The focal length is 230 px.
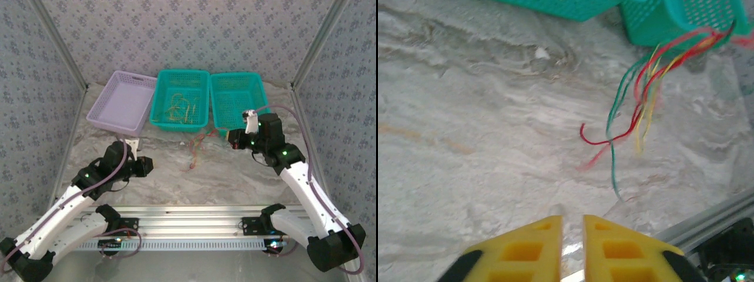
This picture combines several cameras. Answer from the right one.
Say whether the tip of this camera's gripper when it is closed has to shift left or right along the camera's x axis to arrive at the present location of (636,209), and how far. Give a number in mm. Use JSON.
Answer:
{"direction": "right", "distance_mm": 103}

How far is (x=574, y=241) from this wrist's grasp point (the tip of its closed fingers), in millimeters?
218

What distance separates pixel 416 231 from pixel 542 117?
0.595ft

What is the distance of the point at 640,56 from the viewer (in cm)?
42.8

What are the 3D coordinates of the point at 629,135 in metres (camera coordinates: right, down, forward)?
(0.098, -0.010, 0.374)

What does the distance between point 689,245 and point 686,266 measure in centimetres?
41.5

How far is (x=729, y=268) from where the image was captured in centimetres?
42.1

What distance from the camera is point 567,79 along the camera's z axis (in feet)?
1.095

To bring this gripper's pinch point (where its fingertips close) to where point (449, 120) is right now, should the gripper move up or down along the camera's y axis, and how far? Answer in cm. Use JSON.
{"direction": "up", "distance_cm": 5.7}

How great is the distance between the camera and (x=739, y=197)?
0.509 metres

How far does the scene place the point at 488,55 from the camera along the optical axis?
0.919 ft

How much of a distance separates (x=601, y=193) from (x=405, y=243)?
8.94 inches

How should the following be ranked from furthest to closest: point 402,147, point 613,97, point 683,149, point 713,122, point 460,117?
point 713,122
point 683,149
point 613,97
point 460,117
point 402,147

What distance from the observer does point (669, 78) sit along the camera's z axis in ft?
1.510

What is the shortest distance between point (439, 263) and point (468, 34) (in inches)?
9.86

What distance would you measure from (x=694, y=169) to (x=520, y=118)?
352 mm

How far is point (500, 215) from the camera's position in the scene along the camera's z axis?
0.253 m

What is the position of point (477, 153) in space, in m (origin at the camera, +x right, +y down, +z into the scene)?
(-0.100, 0.014, 0.253)

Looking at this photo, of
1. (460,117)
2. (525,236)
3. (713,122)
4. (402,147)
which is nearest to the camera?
(525,236)

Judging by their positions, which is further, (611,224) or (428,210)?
(428,210)

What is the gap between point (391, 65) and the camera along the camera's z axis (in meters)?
0.228

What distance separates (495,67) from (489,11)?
77 mm

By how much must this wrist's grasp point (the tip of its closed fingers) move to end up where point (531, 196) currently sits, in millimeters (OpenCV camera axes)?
(-46, 30, 181)

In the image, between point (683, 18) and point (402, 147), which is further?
point (683, 18)

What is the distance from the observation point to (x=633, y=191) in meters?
0.356

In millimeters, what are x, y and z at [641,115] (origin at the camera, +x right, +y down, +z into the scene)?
(125, -45, 398)
